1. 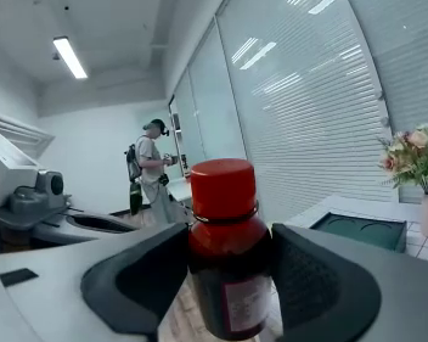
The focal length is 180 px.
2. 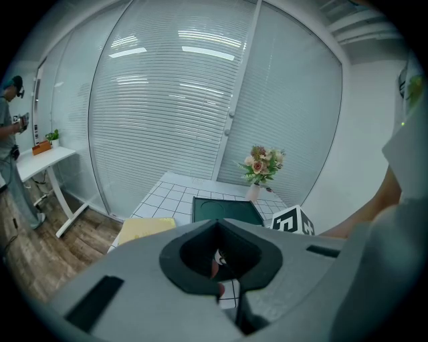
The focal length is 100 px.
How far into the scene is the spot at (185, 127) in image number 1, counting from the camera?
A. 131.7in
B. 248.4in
A.
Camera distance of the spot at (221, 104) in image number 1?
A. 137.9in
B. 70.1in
B.
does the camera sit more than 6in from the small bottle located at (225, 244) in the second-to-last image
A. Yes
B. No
B.
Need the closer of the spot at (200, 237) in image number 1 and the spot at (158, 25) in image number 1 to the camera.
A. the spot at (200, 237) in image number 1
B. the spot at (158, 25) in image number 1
A.
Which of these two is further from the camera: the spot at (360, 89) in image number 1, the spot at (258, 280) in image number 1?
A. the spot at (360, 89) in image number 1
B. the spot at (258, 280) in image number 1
A.
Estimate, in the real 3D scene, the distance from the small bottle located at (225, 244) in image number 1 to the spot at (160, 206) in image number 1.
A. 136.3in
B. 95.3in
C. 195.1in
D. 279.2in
B.
